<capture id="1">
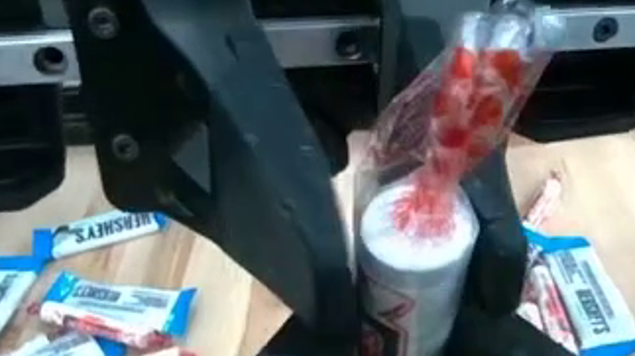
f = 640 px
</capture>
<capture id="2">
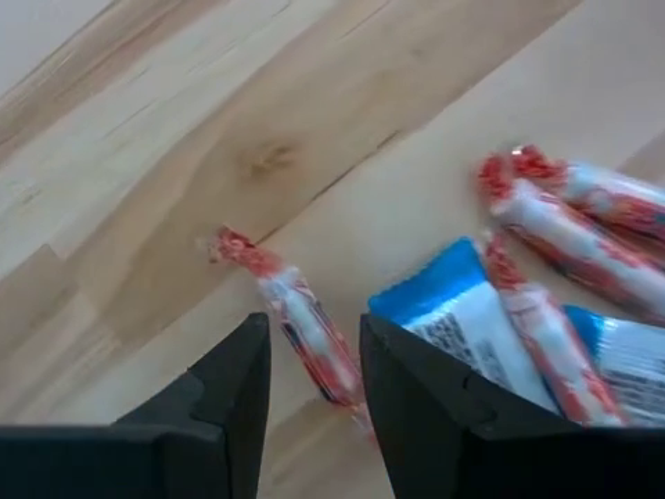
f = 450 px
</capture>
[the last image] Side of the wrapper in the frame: right.
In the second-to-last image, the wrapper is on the right.
